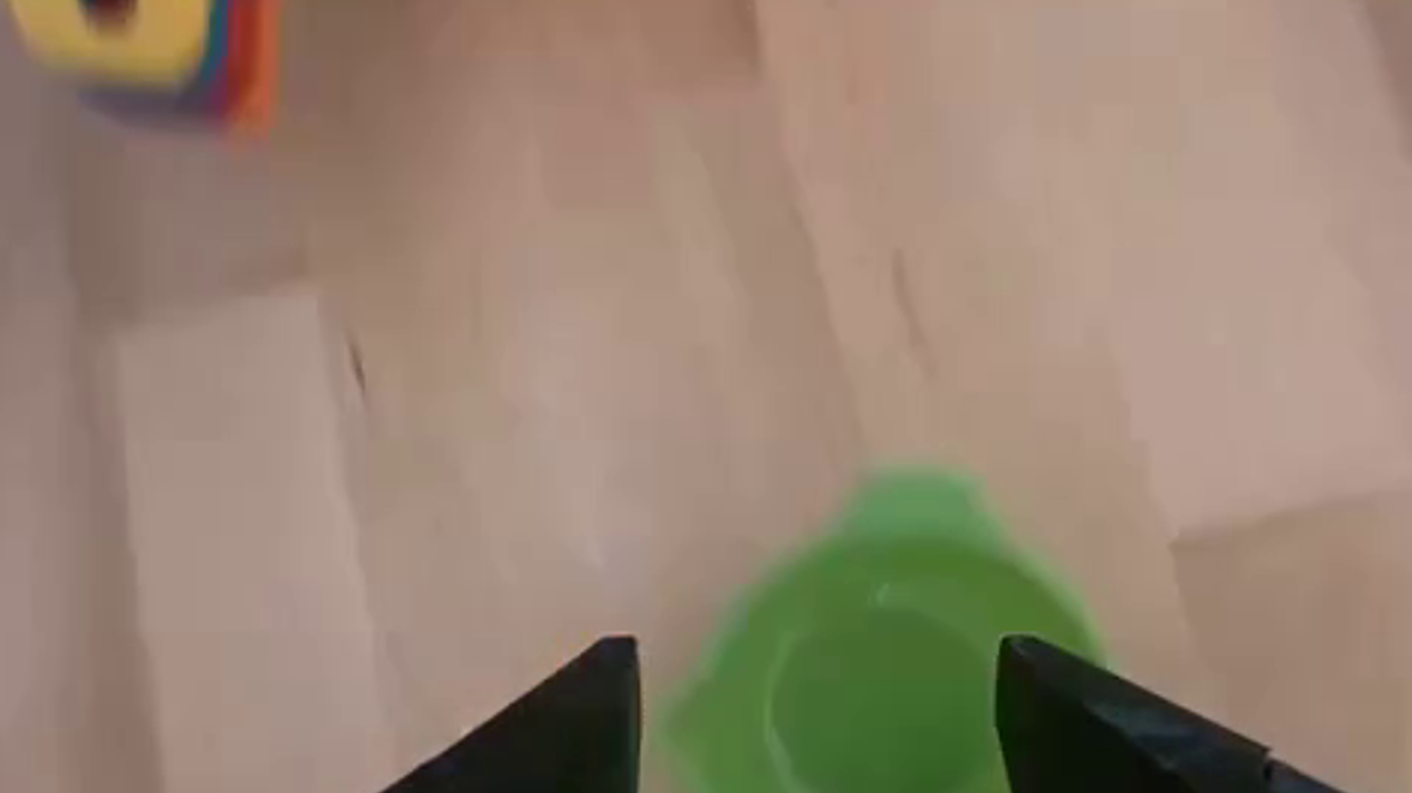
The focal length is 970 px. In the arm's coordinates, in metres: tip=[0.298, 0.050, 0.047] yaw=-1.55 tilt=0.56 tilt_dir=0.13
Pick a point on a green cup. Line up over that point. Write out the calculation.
Green cup: at (883, 725)
Spot straight below the gripper: (827, 680)
Error right in the image ≈ 0.008 m
Error up in the image ≈ -0.006 m
Image right, in the arm's axes = (cos(yaw), sin(yaw)) = (cos(-1.55), sin(-1.55)) = (0.021, -1.000)
Image up, in the arm's axes = (-sin(yaw), cos(yaw)) = (1.000, 0.021)
Move = error right × image right + error up × image up = 0.008 × (0.021, -1.000) + (-0.006) × (1.000, 0.021) = (-0.006, -0.008) m
New position = tip + move = (0.298, 0.050) + (-0.006, -0.008) = (0.292, 0.042) m
Distance to move = √((-0.006)² + (-0.008)²) = 0.010 m
Already lined up (within 0.02 m)? 0.010 < 0.02, so yes
